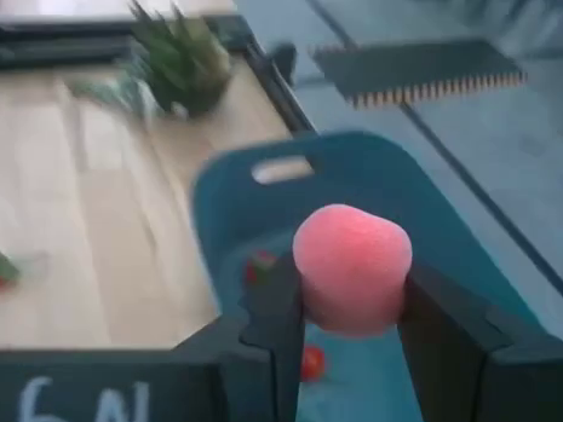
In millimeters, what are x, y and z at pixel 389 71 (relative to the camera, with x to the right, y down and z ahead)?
(640, -824, 2274)

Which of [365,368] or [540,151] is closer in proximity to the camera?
[365,368]

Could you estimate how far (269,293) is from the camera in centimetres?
8.0

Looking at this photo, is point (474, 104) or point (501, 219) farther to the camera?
point (474, 104)

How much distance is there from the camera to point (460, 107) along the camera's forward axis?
224.6 centimetres

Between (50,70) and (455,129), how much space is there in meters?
2.08

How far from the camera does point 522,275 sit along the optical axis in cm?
161.7

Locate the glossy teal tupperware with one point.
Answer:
[449, 273]

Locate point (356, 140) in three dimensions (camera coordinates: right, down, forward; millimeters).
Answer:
(65, -61, 335)

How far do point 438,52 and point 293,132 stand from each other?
2481 millimetres

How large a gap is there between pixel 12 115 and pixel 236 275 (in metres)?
0.29

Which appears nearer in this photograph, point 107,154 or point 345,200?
point 345,200

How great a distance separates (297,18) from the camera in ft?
8.03

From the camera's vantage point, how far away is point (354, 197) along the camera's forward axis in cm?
37.3

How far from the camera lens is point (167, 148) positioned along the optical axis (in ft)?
1.43

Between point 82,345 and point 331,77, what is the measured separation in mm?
2046

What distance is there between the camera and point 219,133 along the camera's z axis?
0.47 m

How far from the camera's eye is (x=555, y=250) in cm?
172.8
